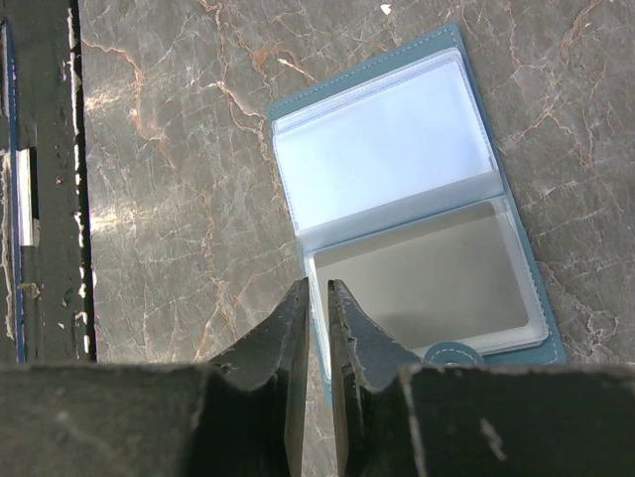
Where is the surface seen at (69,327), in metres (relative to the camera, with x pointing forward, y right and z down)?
(0.280, -0.162, 0.058)

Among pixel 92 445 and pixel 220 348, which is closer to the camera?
pixel 92 445

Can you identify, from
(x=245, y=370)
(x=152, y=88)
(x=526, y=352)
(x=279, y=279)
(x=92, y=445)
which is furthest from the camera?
(x=152, y=88)

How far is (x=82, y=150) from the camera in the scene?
0.940 feet

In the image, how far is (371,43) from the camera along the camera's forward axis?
216 mm

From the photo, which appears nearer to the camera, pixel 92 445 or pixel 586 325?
pixel 92 445

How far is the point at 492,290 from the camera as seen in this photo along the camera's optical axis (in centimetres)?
17.8

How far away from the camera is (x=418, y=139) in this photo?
0.19 m

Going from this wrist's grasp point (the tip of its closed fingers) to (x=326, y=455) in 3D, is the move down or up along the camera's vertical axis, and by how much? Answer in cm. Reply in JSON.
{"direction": "down", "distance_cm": 9.0}

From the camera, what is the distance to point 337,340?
0.09 metres

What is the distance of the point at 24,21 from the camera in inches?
12.40

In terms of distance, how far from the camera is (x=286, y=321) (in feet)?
0.34

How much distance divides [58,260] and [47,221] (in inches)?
1.17

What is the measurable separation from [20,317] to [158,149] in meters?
0.16

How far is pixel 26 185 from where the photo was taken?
0.999ft

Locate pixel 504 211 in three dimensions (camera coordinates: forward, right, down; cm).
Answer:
(17.8, 7.8, -1.1)

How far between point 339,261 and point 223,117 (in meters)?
0.11

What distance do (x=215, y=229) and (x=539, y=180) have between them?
0.17 meters

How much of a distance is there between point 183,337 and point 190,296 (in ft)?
0.08

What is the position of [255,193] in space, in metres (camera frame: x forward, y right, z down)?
(0.235, -0.034, -0.025)

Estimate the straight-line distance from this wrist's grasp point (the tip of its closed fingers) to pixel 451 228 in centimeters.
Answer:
7.2

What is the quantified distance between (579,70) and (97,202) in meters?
0.28

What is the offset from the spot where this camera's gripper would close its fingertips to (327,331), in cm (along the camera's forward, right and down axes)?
(6.3, 0.5, 2.9)

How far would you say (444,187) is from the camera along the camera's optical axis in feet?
0.61

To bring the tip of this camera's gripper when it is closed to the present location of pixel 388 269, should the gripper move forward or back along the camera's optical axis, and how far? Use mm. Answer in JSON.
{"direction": "forward", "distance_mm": 46}

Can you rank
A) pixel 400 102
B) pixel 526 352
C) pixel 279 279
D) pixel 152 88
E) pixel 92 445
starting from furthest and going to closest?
pixel 152 88
pixel 279 279
pixel 400 102
pixel 526 352
pixel 92 445

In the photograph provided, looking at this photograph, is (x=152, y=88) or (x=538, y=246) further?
(x=152, y=88)
